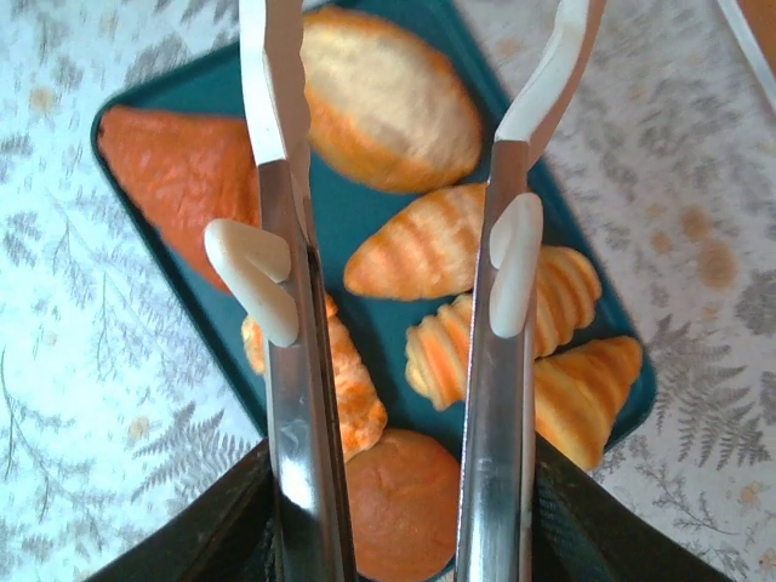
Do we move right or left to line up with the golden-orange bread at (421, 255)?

right

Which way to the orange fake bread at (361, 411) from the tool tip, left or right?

left

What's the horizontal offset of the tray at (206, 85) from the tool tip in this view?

12.5 cm to the left

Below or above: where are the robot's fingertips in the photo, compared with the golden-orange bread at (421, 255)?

below

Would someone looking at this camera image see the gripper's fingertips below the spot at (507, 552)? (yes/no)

no

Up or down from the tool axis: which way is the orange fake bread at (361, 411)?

down

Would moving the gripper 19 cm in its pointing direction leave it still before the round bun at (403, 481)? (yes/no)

no

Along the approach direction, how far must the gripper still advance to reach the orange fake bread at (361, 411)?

15.0 cm

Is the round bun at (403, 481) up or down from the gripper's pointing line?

down

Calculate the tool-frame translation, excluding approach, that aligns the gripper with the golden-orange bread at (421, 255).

1.7 cm to the right and 3.8 cm down

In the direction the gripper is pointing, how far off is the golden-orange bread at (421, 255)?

20.2 cm

